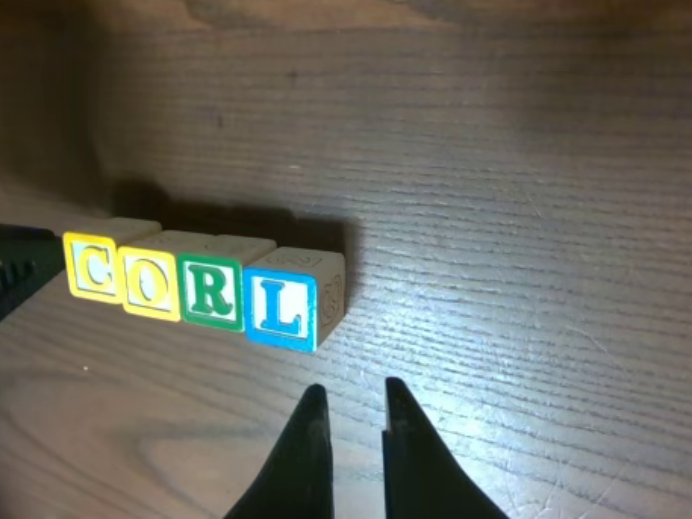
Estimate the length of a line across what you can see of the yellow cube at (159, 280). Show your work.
Actual size ≈ 3.8 cm
Edge pixels: (154, 316), (168, 230)
Size in the image = √((168 - 154)² + (316 - 230)²) = 87 px
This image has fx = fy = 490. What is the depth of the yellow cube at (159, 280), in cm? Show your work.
Distance = focal length × actual size / size in the image = 490 × 3.8 / 87 = 21.4 cm
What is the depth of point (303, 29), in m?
0.183
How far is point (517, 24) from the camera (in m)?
0.159
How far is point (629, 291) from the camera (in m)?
0.167
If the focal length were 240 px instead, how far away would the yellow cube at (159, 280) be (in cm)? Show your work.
Distance = focal length × actual size / size in the image = 240 × 3.8 / 87 = 10.5 cm
